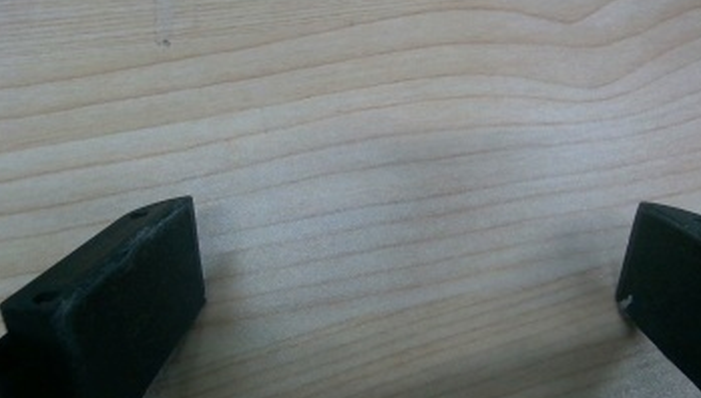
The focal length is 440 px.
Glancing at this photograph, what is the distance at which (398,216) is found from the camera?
10.6 centimetres

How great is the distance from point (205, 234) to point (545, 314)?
0.266ft

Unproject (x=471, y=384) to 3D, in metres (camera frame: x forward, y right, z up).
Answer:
(0.090, 0.025, -0.039)

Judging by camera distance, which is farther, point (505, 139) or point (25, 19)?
point (25, 19)

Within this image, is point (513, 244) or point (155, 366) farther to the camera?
point (513, 244)

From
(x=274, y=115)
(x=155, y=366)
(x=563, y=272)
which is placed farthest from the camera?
(x=274, y=115)

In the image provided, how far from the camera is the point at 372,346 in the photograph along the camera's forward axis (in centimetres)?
9.4

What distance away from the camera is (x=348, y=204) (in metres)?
0.108

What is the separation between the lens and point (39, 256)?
106 mm

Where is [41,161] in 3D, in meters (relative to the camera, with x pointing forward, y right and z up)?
(0.117, -0.081, 0.010)

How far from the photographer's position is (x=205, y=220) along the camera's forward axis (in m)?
0.108

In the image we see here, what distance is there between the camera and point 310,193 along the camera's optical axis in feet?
0.360

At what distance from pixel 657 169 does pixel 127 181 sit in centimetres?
13.6

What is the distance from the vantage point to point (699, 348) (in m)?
0.069

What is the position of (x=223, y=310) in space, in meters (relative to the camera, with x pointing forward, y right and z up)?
(0.099, -0.028, -0.025)

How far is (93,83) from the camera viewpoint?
12.7 cm

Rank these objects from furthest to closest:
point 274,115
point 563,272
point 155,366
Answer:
point 274,115 > point 563,272 > point 155,366

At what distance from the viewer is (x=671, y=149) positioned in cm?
11.1

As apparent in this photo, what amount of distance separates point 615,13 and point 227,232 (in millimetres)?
132

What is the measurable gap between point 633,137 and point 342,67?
8.2 centimetres

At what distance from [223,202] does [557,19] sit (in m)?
0.112

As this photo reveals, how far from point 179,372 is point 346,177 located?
0.058m

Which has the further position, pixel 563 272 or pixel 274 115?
pixel 274 115
